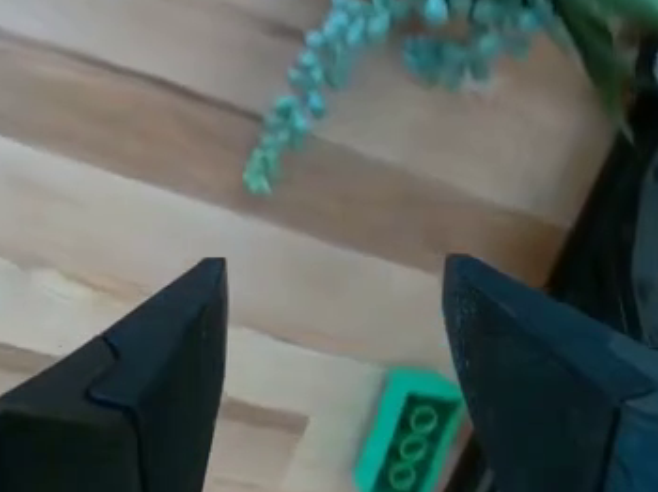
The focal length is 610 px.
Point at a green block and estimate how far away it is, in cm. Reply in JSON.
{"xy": [420, 408], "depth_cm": 28.5}
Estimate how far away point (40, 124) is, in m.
0.245
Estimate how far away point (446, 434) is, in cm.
29.1
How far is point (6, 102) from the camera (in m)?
0.241
